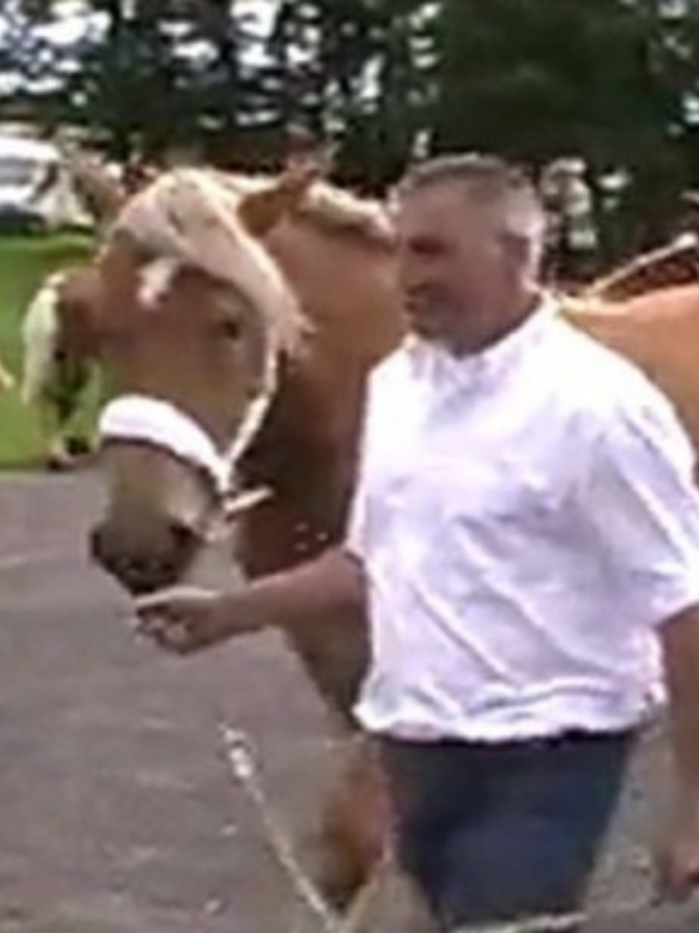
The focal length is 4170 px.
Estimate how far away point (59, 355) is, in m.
8.09
